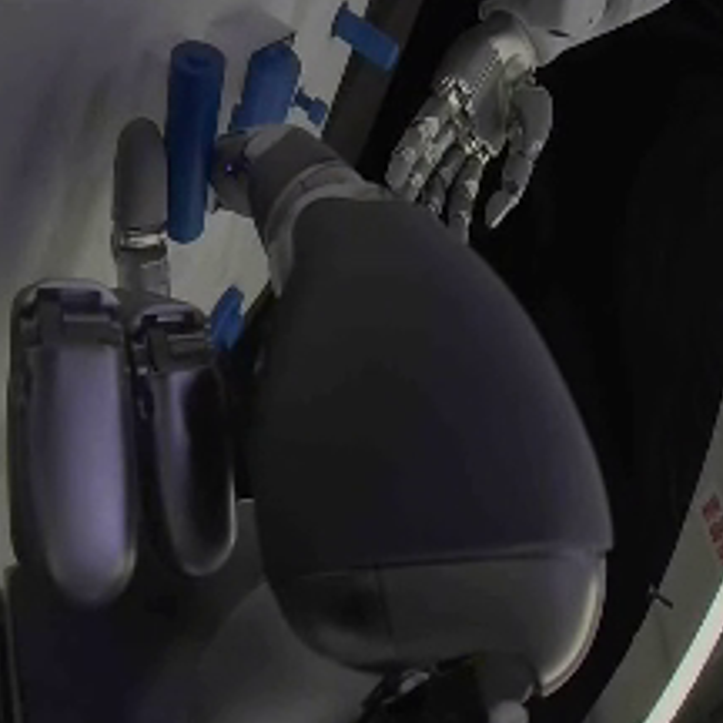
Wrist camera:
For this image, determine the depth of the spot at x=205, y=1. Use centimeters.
12.4 cm.
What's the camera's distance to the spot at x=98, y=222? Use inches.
5.3 in.
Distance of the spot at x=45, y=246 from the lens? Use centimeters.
11.3 cm.
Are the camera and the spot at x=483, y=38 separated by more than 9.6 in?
Yes.
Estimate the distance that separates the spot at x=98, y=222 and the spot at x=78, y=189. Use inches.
0.8 in.
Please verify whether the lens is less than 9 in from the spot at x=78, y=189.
Yes.
